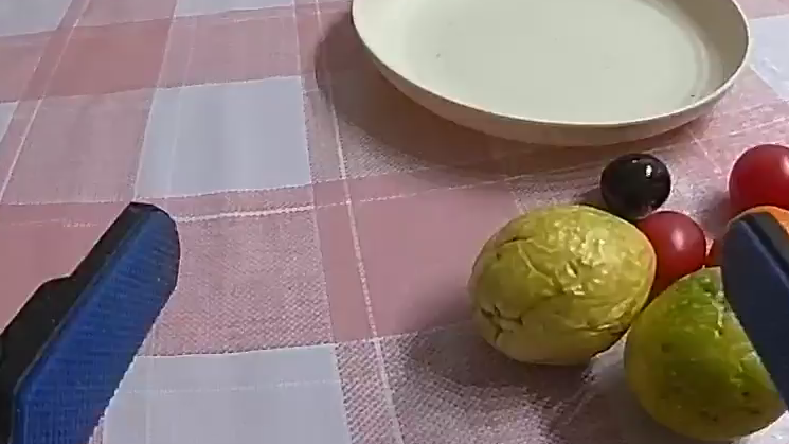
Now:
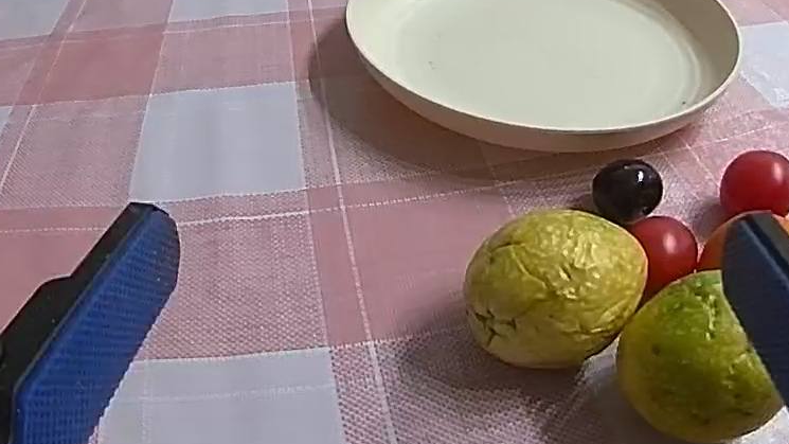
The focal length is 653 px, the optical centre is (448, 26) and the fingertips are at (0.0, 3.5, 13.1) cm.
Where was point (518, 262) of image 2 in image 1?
[525, 258]
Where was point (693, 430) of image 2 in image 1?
[701, 428]
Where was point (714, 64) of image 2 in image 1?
[723, 56]
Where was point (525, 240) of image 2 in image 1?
[533, 235]
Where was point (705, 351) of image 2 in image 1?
[714, 349]
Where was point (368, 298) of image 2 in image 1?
[373, 294]
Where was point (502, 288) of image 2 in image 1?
[509, 285]
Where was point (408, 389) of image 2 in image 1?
[413, 386]
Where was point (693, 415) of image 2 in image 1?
[701, 413]
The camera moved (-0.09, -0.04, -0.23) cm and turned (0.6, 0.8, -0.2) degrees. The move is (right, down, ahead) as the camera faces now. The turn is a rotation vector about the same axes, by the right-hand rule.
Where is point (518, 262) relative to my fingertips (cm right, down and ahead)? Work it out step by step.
Same point in image 1: (525, 258)
Lens distortion: small
Corrected for the turn = (525, 258) rotated by (-0.6, -0.8, 0.2) degrees = (515, 266)
Disparity in y = 266 − 262 = 4 px, too small to triangulate
Depth by eye ≈ 16.9 cm
Right of the camera ≈ 1.9 cm
Down from the camera ≈ 6.4 cm
From the fingertips = (right, down, depth) − fingertips = (1.9, 6.4, 16.9) − (0.0, 3.5, 13.1) = (1.9, 2.9, 3.8) cm
Between the fingers? no
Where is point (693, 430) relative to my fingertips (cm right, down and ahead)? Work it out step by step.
Same point in image 1: (701, 428)
Lens distortion: too large to triangulate
Depth by eye ≈ 13.8 cm
Right of the camera ≈ 6.4 cm
Down from the camera ≈ 10.6 cm
From the fingertips = (right, down, depth) − fingertips = (6.4, 10.6, 13.8) − (0.0, 3.5, 13.1) = (6.4, 7.1, 0.7) cm
Between the fingers? no
